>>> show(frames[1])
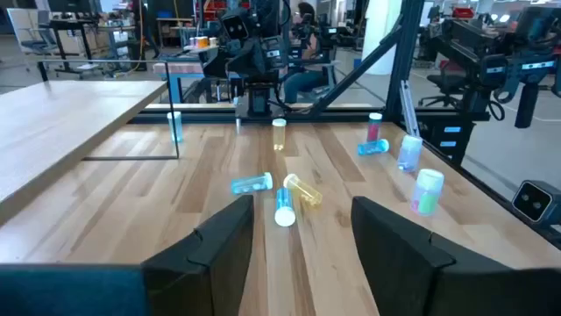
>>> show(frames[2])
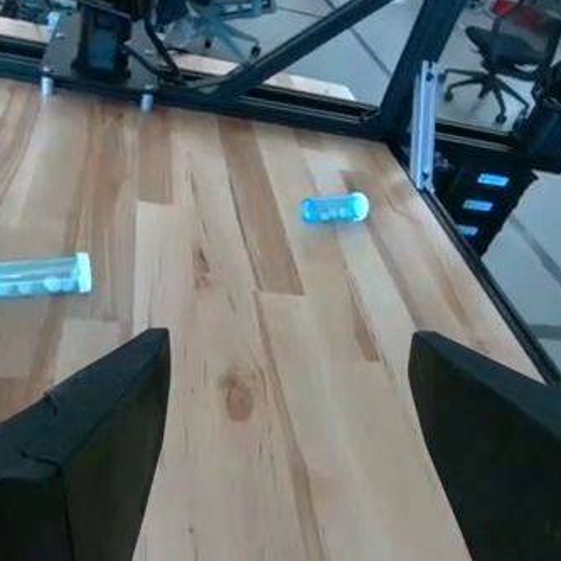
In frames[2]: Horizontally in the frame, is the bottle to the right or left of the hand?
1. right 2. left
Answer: 2.
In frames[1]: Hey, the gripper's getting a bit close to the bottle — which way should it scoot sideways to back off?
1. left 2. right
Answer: 1.
